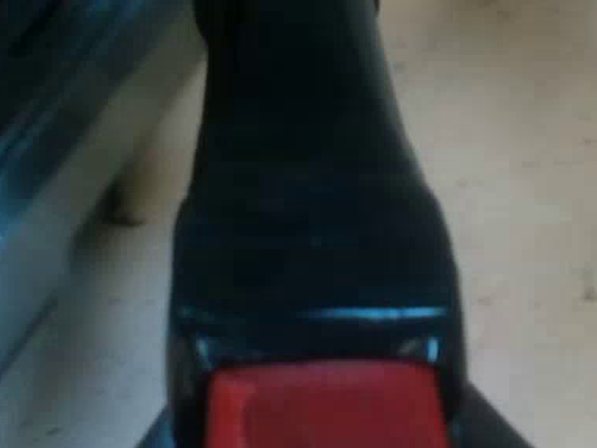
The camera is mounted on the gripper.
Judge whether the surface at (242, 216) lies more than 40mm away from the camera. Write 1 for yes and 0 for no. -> 1
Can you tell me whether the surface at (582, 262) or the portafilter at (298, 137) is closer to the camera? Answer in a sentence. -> Depth-wise, of the surface at (582, 262) and the portafilter at (298, 137), the nearer is the portafilter at (298, 137).
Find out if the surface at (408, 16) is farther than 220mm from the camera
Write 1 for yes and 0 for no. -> 1
